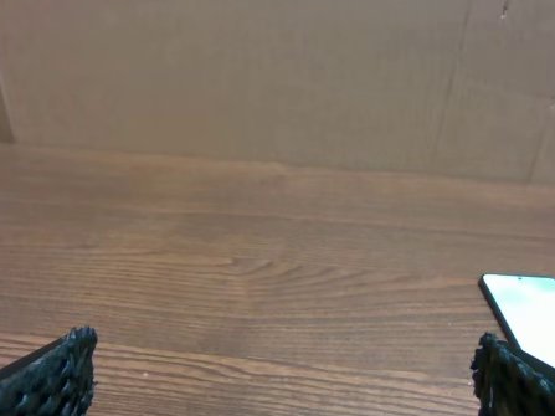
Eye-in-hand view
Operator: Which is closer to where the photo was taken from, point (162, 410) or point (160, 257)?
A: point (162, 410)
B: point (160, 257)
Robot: A
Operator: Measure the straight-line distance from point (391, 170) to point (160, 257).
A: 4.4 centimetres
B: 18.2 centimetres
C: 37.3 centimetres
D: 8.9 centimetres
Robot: C
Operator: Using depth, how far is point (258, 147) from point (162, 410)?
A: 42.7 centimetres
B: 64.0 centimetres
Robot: A
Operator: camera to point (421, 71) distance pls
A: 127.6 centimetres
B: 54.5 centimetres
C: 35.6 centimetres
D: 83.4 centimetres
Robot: B
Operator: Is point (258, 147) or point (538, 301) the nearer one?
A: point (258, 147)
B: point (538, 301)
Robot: B
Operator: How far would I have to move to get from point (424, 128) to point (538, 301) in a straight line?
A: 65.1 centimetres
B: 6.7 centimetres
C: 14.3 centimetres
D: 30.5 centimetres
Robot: D
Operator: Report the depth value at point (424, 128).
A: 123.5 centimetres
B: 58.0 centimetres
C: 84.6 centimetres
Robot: B
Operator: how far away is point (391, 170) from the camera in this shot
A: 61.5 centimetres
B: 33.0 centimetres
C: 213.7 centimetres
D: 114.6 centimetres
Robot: A
